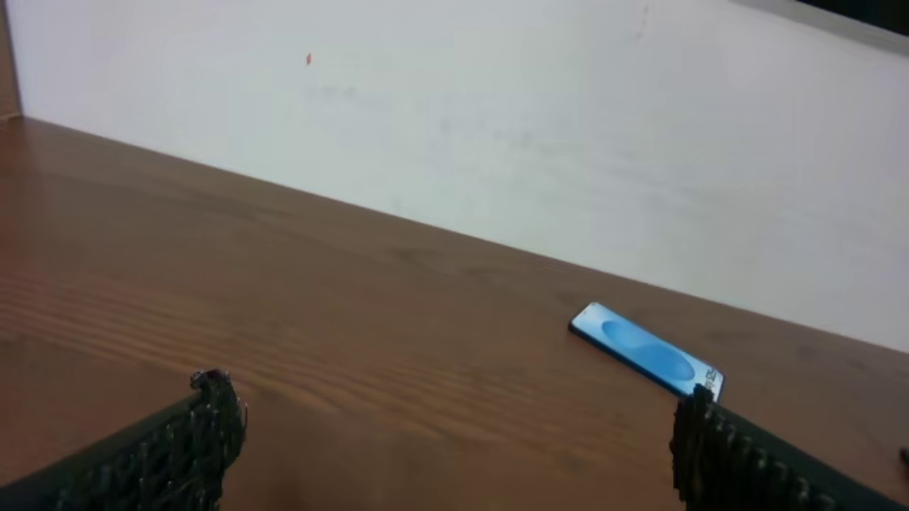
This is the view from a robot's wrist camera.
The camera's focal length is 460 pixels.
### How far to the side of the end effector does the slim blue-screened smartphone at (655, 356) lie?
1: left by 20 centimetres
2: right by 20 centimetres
2

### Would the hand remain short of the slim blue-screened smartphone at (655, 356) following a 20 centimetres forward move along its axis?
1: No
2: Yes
2

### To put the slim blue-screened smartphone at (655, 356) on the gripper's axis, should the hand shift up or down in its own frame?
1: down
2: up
1

